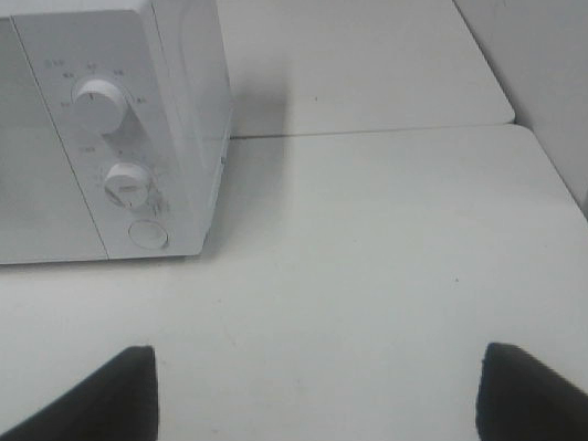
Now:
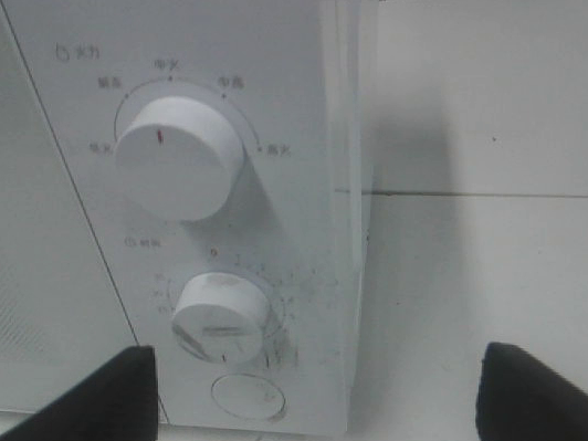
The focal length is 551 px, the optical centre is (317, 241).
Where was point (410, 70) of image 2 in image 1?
[268, 52]
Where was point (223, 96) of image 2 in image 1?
[116, 78]
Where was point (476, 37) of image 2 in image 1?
[320, 24]
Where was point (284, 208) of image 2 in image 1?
[150, 127]
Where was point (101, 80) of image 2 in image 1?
[64, 74]
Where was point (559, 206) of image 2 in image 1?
[348, 139]
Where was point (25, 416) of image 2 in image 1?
[22, 267]
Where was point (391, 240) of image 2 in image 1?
[242, 165]
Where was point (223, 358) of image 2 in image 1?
[130, 204]
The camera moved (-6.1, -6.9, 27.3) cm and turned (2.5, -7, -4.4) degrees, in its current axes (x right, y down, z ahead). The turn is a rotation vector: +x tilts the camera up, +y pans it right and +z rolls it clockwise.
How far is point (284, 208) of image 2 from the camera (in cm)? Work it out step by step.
In image 1: (150, 127)
Lens distortion: small
Corrected for the turn = (150, 127) rotated by (-2.5, 7, 4.4) degrees = (230, 145)
Disparity in y = 145 - 208 = -63 px
Pixels from centre = 145 - 241 = -96 px
Depth = (focal length * move down - pixels from centre * move ahead) / disparity = (551 * (-6.9) - (-96) * 27.3) / (-63) = (-3801.9 - (-2620.8)) / (-63) = -1181.1 / (-63) = 18.7 cm
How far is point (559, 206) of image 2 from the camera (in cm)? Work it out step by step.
In image 1: (348, 139)
Lens distortion: small
Corrected for the turn = (348, 139) rotated by (-2.5, 7, 4.4) degrees = (423, 168)
Disparity in x = 423 - 559 = -136 px
Pixels from centre = 423 - 317 = 106 px
Depth = (focal length * move right - pixels from centre * move ahead) / disparity = (551 * (-6.1) - 106 * 27.3) / (-136) = (-3361.1 - 2893.8) / (-136) = -6254.9 / (-136) = 46.0 cm
